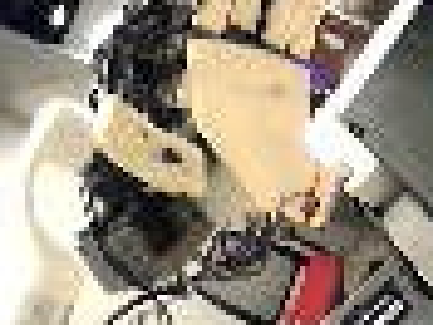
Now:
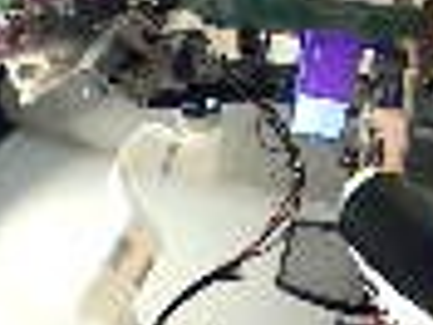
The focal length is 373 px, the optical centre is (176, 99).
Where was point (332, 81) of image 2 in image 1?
hidden
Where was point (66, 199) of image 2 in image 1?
out of view
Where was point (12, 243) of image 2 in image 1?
out of view
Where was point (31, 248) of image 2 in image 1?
out of view
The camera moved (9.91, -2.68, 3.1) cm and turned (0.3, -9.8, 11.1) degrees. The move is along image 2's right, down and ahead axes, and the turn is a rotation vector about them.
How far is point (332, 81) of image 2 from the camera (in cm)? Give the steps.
Same point in image 1: hidden, so can't triangulate
Depth by eye ≈ 196.0 cm
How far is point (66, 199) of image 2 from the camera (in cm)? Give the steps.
Same point in image 1: out of view, so can't triangulate
Depth by eye ≈ 254.7 cm
